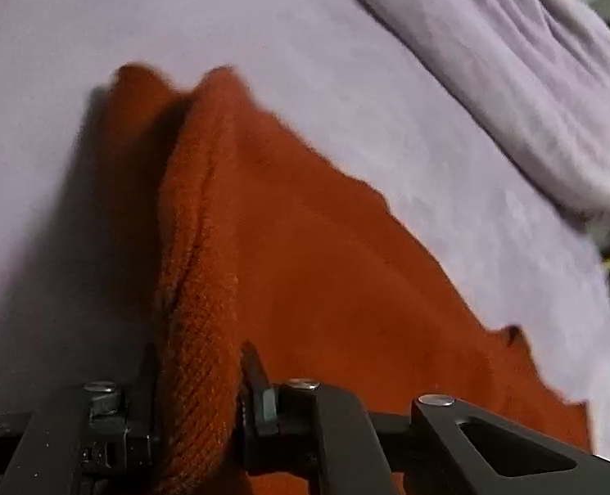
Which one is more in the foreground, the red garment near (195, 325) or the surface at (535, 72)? The red garment near (195, 325)
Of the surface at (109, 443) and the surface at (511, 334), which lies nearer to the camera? The surface at (109, 443)
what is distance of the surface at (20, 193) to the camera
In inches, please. 7.4 in
